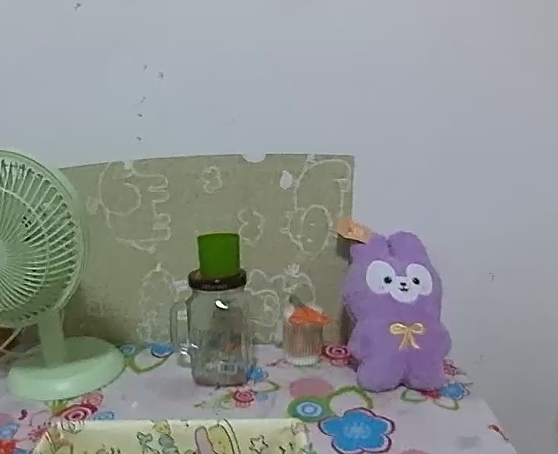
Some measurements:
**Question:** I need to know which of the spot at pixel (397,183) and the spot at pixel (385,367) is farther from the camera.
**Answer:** spot at pixel (397,183)

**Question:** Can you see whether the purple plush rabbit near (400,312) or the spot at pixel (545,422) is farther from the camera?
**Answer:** spot at pixel (545,422)

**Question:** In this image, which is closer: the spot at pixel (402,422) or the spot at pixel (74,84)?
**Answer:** spot at pixel (402,422)

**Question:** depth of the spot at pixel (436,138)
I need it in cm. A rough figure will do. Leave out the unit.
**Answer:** 66

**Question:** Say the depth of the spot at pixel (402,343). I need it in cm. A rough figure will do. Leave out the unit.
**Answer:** 55

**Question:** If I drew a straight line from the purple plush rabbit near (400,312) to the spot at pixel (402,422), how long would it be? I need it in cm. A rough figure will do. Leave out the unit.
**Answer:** 14

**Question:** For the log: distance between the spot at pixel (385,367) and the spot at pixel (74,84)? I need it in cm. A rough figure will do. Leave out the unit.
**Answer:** 58

